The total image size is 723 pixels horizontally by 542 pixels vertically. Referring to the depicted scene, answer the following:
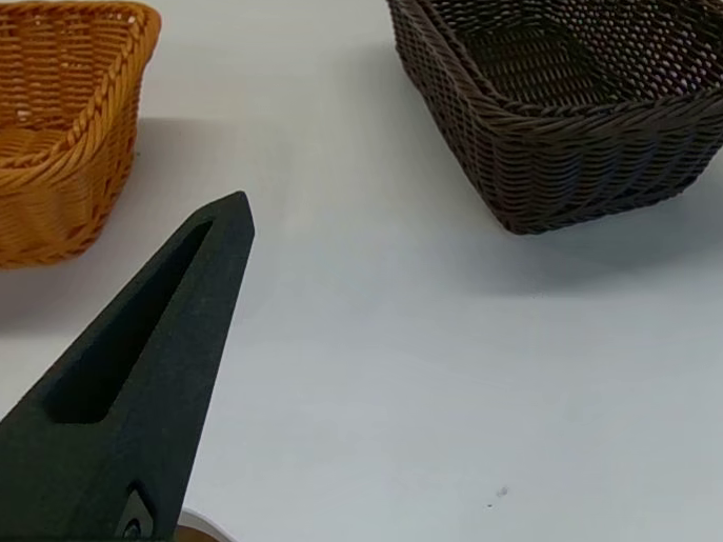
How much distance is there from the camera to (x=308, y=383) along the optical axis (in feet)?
1.098

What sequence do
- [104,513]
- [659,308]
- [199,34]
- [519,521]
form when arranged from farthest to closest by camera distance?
[199,34], [659,308], [519,521], [104,513]

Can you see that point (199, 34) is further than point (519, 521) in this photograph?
Yes

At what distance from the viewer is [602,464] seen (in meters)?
0.286

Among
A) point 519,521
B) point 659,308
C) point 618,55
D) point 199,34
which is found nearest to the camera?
point 519,521

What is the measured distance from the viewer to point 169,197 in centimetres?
45.4

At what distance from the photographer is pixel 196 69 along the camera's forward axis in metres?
0.584

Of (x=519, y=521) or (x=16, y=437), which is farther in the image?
(x=519, y=521)

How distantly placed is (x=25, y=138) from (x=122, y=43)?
0.101 m

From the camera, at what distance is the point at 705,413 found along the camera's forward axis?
298 mm

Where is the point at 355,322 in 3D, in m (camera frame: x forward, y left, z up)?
(0.360, 0.002, -0.027)

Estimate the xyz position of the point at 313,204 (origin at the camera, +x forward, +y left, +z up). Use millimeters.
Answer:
(437, 29, 42)

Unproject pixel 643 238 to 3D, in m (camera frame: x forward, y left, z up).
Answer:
(0.388, -0.169, 0.019)

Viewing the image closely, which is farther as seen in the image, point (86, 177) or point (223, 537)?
point (86, 177)

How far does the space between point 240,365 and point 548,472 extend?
15.6 cm

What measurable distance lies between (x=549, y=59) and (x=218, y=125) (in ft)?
0.865

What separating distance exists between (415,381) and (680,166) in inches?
7.91

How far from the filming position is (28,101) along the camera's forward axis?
1.622 ft

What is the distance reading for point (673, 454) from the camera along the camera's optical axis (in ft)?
0.937

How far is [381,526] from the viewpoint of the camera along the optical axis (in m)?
0.278

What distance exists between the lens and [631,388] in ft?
1.027

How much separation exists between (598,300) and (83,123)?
28.8cm

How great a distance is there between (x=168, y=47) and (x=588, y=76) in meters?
0.366
